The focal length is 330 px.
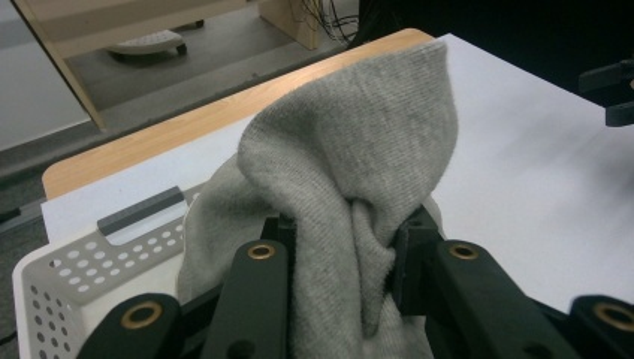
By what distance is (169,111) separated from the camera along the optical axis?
155.4 cm

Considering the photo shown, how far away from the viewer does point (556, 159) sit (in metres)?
0.47

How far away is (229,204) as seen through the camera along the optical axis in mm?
121

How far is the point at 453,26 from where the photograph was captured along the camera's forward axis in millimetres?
1267

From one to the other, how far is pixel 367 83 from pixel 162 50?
2.05 metres

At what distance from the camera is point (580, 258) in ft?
1.21

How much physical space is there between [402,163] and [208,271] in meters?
0.09

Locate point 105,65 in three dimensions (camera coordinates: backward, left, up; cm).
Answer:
(-181.5, 119.3, 64.8)

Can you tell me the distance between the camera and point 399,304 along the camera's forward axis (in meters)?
0.08

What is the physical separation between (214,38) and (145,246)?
199.3 centimetres

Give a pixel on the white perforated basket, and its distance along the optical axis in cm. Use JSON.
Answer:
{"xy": [68, 281], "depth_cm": 30.4}

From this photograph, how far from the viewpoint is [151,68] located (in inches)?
70.92

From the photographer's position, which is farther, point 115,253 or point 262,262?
point 115,253

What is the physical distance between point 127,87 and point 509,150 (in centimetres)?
179.9

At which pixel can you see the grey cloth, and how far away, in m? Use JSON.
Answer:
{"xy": [359, 157], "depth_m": 0.082}

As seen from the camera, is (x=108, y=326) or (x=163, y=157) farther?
(x=163, y=157)

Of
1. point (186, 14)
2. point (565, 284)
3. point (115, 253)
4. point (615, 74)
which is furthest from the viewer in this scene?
point (186, 14)

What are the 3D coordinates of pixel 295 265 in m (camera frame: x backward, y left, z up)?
(-0.079, 0.005, -0.021)

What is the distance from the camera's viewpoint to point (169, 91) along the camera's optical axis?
1653 mm
